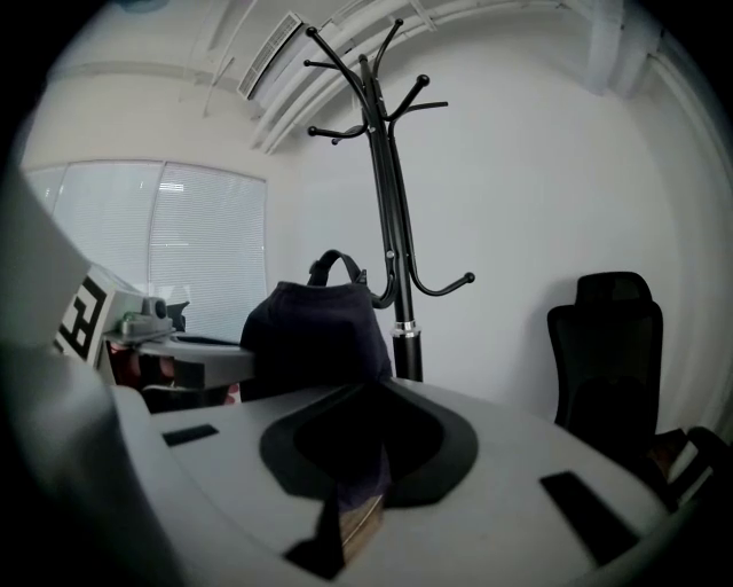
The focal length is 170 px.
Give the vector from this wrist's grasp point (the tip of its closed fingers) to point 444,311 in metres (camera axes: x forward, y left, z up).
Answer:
(0.735, -0.393, -0.050)

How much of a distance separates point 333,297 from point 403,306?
17.4 centimetres

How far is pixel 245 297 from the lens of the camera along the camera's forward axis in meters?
1.44

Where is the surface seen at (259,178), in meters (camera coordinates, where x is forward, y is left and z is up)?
(1.508, 1.210, 1.239)

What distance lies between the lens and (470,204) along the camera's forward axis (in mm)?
717

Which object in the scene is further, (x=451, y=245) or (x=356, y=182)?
(x=356, y=182)

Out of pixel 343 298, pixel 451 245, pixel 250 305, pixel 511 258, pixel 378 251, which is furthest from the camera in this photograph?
pixel 250 305

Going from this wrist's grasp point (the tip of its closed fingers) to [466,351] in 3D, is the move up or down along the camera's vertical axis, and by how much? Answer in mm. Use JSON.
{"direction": "down", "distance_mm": 251}

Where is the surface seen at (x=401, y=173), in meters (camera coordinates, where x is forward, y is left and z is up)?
(0.277, -0.058, 0.214)

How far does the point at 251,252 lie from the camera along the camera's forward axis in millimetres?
1489

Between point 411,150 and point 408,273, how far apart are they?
1030 millimetres

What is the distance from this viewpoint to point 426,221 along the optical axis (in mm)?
860

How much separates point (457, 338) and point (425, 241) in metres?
0.53

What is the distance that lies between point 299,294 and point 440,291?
0.24 m

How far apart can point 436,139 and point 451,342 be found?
1.13m

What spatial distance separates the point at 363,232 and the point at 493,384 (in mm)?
1180

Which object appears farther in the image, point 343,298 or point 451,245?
point 451,245

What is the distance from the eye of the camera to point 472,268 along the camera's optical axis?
0.75m

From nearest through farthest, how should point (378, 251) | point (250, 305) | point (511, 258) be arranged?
point (511, 258)
point (378, 251)
point (250, 305)

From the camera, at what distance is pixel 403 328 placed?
27.7cm

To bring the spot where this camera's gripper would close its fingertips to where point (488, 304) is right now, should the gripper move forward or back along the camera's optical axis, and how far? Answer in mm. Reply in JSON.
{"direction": "forward", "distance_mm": 606}

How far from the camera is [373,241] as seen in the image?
1.09 metres

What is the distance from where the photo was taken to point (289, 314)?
11.5 cm

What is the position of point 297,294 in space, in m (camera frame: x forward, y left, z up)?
(0.119, 0.052, -0.002)

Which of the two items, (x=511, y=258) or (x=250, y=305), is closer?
(x=511, y=258)

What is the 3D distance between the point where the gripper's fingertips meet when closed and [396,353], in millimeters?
193

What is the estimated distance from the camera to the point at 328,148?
1346 mm
